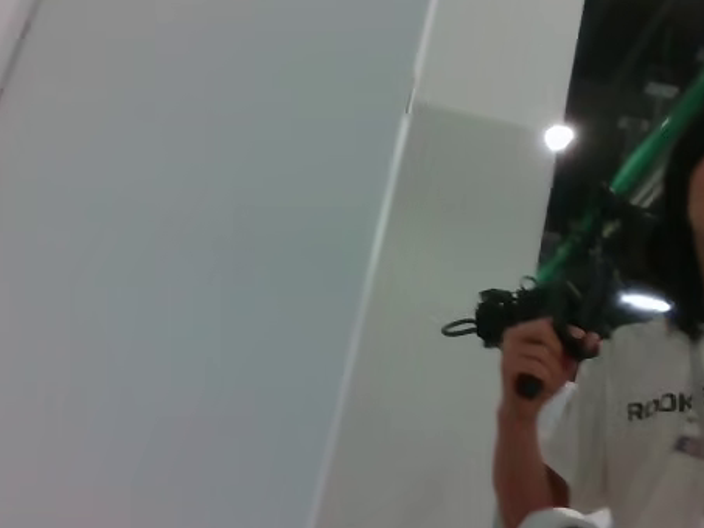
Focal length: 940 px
Relative to the camera, the spot at pixel [442, 427] sits at a depth of 1.80 m.
Depth-wise, of the spot at pixel [482, 5] and the spot at pixel [608, 93], the nearer is the spot at pixel [482, 5].
The spot at pixel [693, 28] and the spot at pixel [429, 297] differ in depth, and the closer of them is the spot at pixel [429, 297].
The camera sees the spot at pixel [429, 423] at a depth of 1.81 m.
The camera sees the spot at pixel [453, 191] at a depth of 2.00 m.
